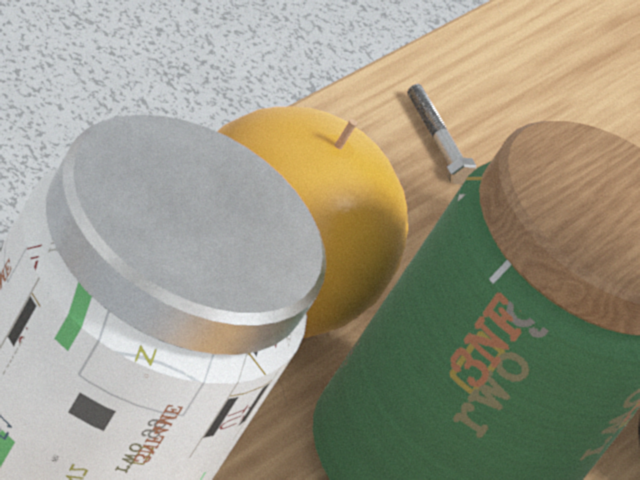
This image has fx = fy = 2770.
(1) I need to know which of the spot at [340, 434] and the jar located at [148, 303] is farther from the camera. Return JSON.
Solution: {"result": "spot at [340, 434]"}
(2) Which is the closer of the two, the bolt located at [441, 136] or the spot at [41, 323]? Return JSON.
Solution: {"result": "spot at [41, 323]"}
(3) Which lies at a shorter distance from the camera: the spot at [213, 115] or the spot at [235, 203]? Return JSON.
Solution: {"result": "spot at [235, 203]"}
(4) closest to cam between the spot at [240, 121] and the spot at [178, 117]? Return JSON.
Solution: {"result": "spot at [240, 121]"}
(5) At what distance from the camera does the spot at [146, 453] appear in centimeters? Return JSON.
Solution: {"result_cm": 68.7}
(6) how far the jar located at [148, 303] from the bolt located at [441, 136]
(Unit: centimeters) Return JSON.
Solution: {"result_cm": 31.0}
